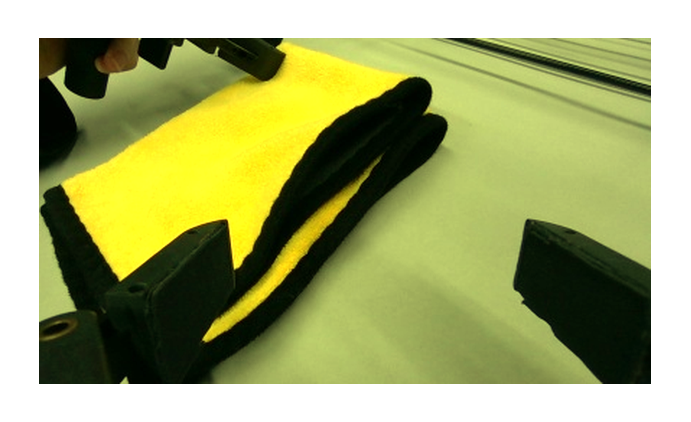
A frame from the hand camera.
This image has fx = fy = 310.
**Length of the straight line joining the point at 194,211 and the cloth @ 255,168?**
roughly 3.9 cm

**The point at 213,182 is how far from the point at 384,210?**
roughly 9.2 cm

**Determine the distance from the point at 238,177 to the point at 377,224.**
roughly 7.6 cm

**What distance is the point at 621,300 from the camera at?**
roughly 6.1 cm

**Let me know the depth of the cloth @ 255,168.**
roughly 16.5 cm

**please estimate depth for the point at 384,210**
roughly 16.4 cm

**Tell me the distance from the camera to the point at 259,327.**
roughly 13.5 cm

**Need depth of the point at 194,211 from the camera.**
roughly 16.1 cm

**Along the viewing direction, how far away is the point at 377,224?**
roughly 16.0 cm

